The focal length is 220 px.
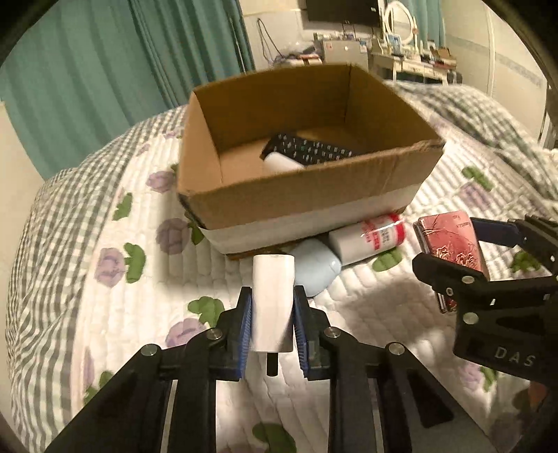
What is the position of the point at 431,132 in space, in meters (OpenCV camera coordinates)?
(0.145, -0.097, 0.137)

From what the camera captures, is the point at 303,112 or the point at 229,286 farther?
the point at 303,112

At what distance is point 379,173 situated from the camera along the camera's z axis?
0.455 feet

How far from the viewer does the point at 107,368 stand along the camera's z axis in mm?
102

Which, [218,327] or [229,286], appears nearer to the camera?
[218,327]

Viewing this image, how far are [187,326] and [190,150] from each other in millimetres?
150

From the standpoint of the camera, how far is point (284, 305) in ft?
0.339

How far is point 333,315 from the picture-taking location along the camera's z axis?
0.170 m

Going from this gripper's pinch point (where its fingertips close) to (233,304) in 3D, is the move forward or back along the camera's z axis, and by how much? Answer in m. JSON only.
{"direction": "forward", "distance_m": 0.055}

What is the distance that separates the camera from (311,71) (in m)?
0.214

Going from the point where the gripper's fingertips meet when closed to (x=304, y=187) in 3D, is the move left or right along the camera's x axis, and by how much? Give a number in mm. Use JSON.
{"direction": "right", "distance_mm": 22}

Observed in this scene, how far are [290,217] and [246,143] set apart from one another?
0.189 metres

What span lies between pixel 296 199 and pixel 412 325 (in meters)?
0.146

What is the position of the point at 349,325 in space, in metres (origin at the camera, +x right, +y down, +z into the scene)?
(0.066, 0.073, 0.162)

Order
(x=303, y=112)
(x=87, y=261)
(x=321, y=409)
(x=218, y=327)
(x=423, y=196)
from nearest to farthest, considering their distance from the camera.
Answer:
(x=218, y=327) < (x=321, y=409) < (x=87, y=261) < (x=423, y=196) < (x=303, y=112)

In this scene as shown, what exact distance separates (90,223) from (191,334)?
0.195 metres

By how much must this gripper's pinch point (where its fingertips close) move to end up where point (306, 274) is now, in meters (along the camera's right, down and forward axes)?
(0.031, -0.004, 0.055)

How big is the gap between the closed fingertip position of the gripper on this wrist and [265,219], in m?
0.058

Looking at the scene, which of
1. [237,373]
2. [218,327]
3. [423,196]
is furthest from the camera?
[423,196]

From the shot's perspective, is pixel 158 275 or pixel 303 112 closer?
pixel 158 275

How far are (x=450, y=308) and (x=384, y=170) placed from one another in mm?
107

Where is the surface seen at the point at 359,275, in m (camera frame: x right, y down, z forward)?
(0.082, 0.034, 0.187)

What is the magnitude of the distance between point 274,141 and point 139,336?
0.899 feet

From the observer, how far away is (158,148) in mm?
314

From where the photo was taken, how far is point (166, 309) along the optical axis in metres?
0.175

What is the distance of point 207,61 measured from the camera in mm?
1412

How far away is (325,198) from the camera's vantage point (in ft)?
0.497
